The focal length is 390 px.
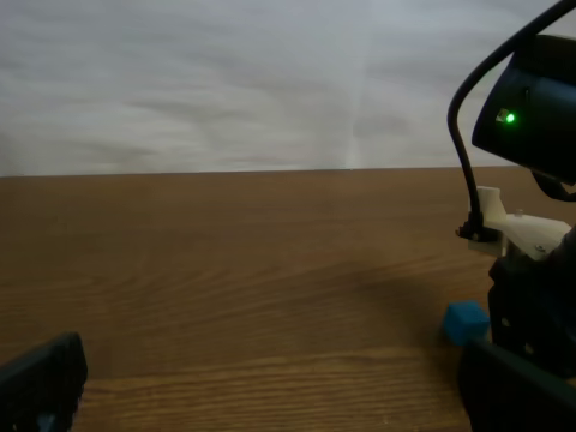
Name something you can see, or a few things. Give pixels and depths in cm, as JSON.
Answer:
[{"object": "pale wall", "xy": [192, 72], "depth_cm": 55.3}, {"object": "blue cube", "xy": [466, 321], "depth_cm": 34.0}]

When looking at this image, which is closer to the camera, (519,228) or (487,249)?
(519,228)

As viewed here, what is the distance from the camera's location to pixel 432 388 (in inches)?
12.05

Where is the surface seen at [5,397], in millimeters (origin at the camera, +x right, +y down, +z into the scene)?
(-52, 34, 68)

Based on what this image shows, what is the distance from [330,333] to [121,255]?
243 mm

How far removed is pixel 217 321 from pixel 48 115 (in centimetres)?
41.4

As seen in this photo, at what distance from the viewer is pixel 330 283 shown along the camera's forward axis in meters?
0.408

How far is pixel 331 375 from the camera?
12.14 inches

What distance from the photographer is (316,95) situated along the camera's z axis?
0.609 meters

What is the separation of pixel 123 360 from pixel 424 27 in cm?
59.4

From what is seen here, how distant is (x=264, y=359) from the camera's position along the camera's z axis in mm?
316

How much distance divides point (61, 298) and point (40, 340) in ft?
0.176

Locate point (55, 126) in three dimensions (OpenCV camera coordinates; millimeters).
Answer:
(-339, -131, 548)

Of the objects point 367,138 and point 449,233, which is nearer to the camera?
point 449,233

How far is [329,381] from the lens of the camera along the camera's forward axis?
304 mm

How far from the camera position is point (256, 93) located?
588 mm

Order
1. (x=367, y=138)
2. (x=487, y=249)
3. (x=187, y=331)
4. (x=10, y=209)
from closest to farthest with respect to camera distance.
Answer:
(x=487, y=249) < (x=187, y=331) < (x=10, y=209) < (x=367, y=138)

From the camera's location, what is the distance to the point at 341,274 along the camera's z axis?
0.424 meters
